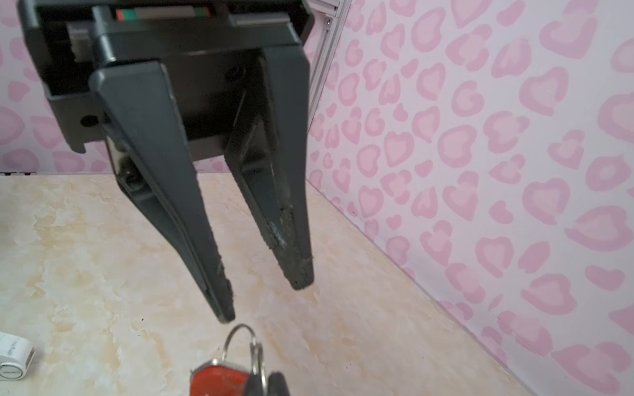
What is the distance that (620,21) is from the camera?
501 millimetres

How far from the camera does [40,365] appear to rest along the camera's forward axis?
0.933 ft

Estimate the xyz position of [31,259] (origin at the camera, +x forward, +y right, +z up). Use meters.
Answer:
(0.375, -0.392, -0.079)

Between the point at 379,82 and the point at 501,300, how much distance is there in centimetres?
47.2

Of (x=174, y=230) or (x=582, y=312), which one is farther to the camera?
(x=582, y=312)

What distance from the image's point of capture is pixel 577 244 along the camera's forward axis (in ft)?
1.74

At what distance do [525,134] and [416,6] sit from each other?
322 mm

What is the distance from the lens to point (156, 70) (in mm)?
90

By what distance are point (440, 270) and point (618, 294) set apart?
239 millimetres

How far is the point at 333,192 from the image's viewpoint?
87.7 cm

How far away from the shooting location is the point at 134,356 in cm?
33.2

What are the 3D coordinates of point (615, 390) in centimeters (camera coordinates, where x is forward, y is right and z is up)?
(50.0, 39.8, -24.6)

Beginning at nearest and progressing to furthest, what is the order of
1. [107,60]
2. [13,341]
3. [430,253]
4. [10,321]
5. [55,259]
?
[107,60], [13,341], [10,321], [55,259], [430,253]

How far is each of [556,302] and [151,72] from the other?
0.64 m

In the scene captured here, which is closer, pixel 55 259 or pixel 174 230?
pixel 174 230

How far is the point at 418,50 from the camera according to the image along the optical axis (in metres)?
0.70

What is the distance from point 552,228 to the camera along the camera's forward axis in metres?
0.55

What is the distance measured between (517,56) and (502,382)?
0.48 meters

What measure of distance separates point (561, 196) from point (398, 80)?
35.4cm

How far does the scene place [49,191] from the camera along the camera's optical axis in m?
0.49

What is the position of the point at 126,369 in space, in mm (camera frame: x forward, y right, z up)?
(319, -213, -180)

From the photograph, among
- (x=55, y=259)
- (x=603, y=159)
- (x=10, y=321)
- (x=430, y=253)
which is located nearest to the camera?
(x=10, y=321)

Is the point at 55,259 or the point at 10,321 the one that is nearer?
the point at 10,321
